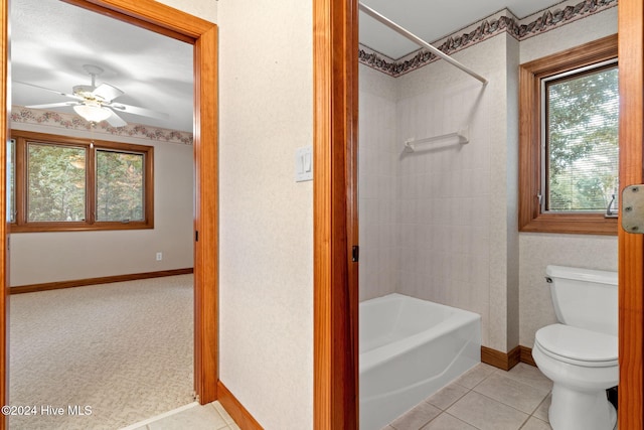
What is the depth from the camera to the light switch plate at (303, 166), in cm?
105.8
